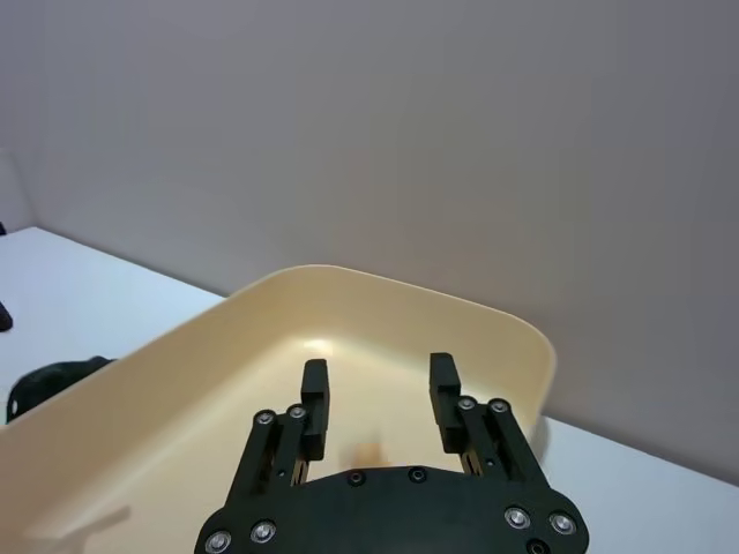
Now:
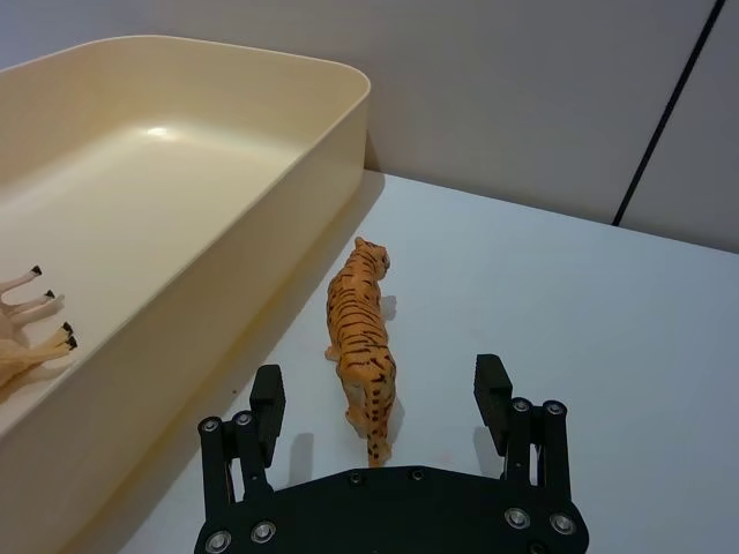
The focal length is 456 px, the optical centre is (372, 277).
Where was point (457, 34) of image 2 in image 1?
[649, 311]
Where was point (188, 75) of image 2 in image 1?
[354, 301]
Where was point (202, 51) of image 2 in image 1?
[373, 285]
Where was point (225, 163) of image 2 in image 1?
[380, 390]
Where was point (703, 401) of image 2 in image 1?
out of view
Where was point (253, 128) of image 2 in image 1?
[409, 356]
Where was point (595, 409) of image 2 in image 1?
out of view
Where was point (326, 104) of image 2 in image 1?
[494, 351]
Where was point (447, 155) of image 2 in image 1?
[622, 414]
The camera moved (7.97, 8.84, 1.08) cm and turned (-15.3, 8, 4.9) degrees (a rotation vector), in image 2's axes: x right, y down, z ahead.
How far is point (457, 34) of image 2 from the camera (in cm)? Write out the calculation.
Match in image 1: (649, 311)
Lens distortion: small
Without the rotation = (649, 311) rotated by (15.3, -8, -4.9) degrees = (570, 170)
Disparity in y = 170 - 34 = 136 px
Pixels from centre = 170 - 277 = -107 px
Depth = (focal length * move down - pixels from centre * move ahead) / disparity = (456 * 8.84 - (-107) * 1.08) / 136 = (4031.04 - (-115.56)) / 136 = 4146.6 / 136 = 30.5 cm
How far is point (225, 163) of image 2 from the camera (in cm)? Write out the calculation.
Match in image 1: (380, 390)
Lens distortion: small
Without the rotation = (380, 390) rotated by (15.3, -8, -4.9) degrees = (321, 268)
Disparity in y = 268 - 163 = 105 px
Pixels from centre = 268 - 277 = -9 px
Depth = (focal length * move down - pixels from centre * move ahead) / disparity = (456 * 8.84 - (-9) * 1.08) / 105 = (4031.04 - (-9.72)) / 105 = 4040.76 / 105 = 38.5 cm
